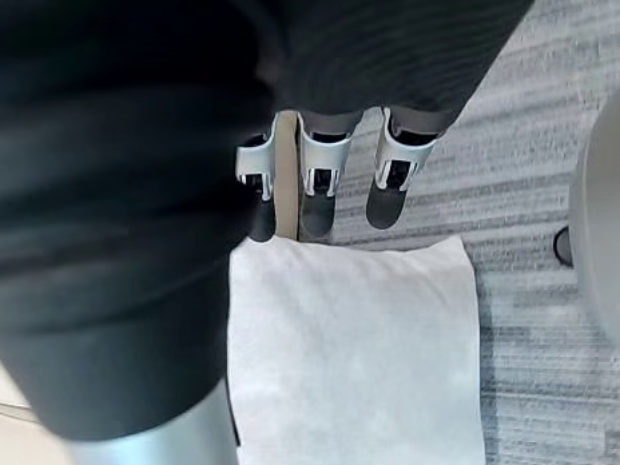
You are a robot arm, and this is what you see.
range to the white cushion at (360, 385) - 17 in.
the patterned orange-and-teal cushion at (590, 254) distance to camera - Not found.
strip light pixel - Not found.
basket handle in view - 0.
